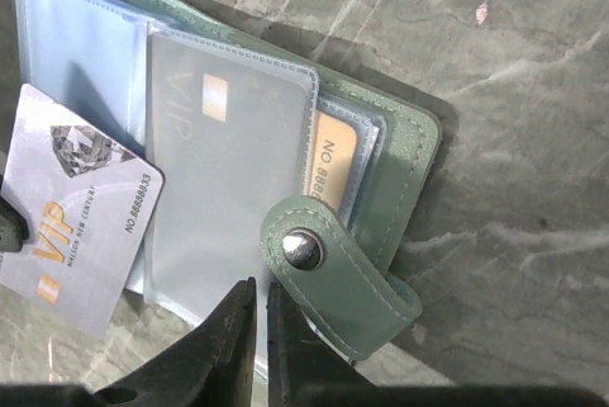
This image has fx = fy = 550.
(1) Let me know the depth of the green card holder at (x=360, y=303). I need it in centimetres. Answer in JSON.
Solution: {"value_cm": 12.6}
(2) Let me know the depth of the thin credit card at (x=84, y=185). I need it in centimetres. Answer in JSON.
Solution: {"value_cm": 18.5}
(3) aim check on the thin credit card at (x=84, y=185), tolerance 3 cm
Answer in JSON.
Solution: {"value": false}
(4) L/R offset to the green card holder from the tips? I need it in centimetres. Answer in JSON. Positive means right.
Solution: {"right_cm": 2.4}
